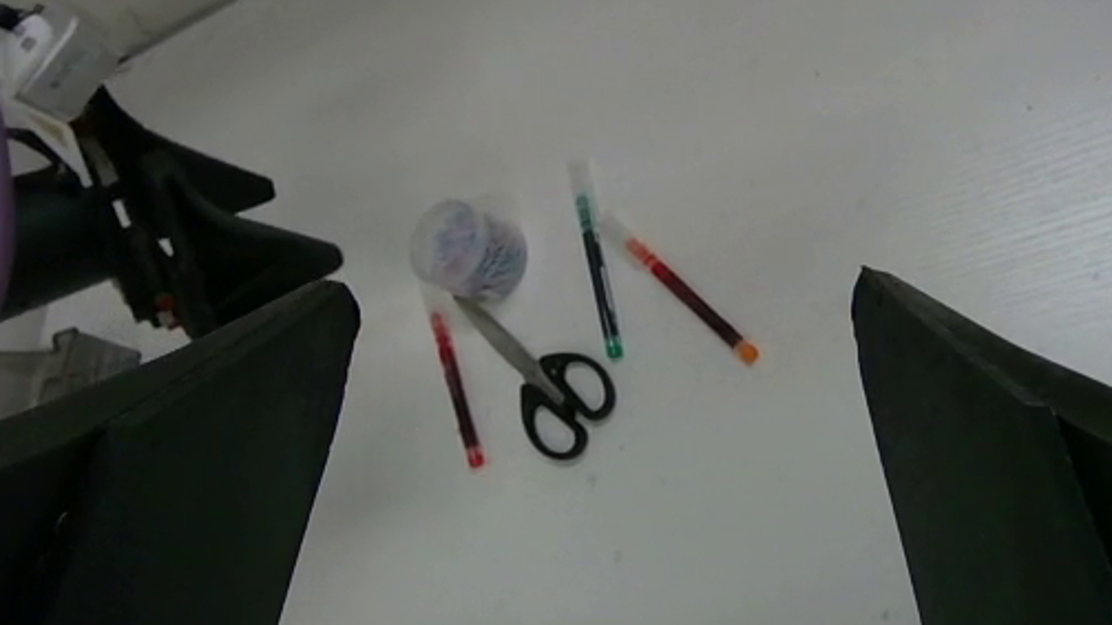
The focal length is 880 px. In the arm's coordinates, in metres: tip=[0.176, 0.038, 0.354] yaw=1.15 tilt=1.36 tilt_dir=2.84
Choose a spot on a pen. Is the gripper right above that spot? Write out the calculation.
Pen: pixel (580, 182)
Going straight down, the gripper lands at: (970, 490)
Offset right in the image: about -0.217 m
Offset up in the image: about 0.213 m
Image right, in the arm's axes = (cos(yaw), sin(yaw)) = (cos(1.15), sin(1.15)) = (0.408, 0.913)
Image up, in the arm's axes = (-sin(yaw), cos(yaw)) = (-0.913, 0.408)
Move = offset right * image right + offset up * image up = -0.217 * (0.408, 0.913) + 0.213 * (-0.913, 0.408) = (-0.283, -0.111) m
Goal = tip + move = (0.176, 0.038) + (-0.283, -0.111) = (-0.107, -0.073) m
Distance to move = sqrt((-0.283)^2 + (-0.111)^2) = 0.304 m
Lined up (within 0.02 m)? 0.304 >= 0.02, so no
